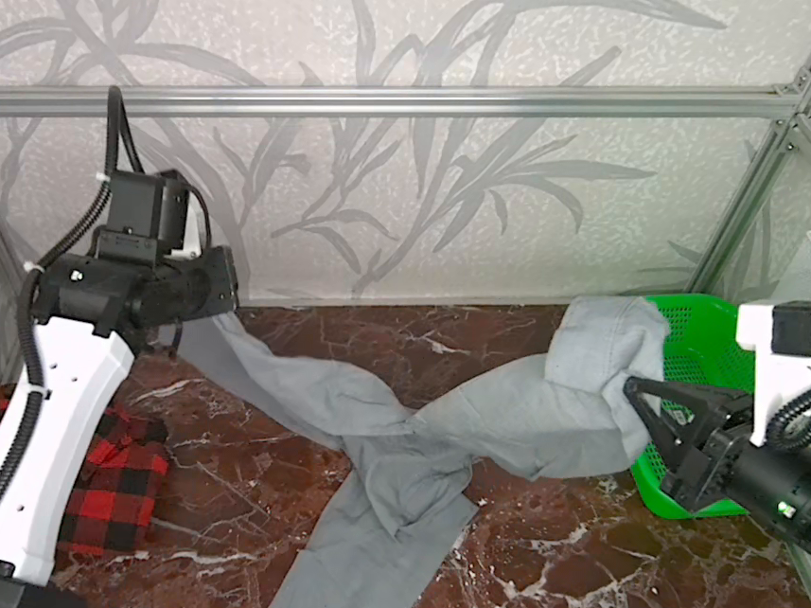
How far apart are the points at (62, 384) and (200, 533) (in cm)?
52.3
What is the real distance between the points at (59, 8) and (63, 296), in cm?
57.2
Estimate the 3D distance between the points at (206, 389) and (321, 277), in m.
0.296
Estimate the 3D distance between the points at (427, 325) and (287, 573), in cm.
51.1
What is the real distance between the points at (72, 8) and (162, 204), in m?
0.487
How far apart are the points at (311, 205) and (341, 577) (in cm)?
58.8
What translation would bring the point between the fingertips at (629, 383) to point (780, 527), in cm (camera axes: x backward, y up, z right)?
10.1, -9.0, 5.3
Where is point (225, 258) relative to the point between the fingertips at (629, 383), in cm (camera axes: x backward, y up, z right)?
-13.7, 12.0, -33.9
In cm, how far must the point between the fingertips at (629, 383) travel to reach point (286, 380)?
39.8
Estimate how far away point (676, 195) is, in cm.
112.8
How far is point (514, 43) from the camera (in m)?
0.936
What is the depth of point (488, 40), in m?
0.935
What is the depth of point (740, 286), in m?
1.168
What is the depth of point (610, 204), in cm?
114.7
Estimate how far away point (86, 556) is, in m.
0.948
